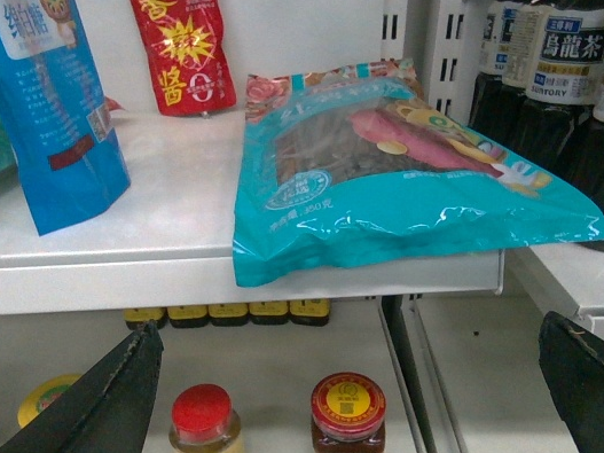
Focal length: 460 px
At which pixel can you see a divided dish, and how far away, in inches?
not visible
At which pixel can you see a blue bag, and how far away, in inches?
[39, 80], 10.6 in
